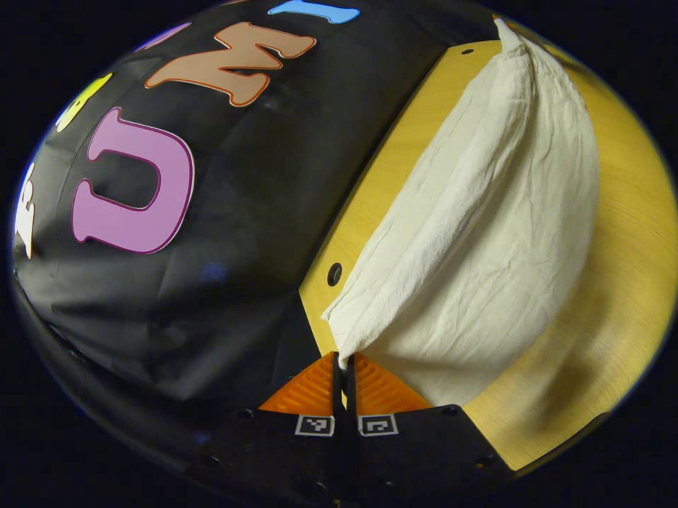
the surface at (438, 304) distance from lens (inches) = 5.7
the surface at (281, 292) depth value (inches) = 21.4
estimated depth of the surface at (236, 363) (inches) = 19.7
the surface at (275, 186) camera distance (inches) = 16.9
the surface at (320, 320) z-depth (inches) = 17.5
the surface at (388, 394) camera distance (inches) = 3.3
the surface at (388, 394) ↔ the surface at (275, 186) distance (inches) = 17.4
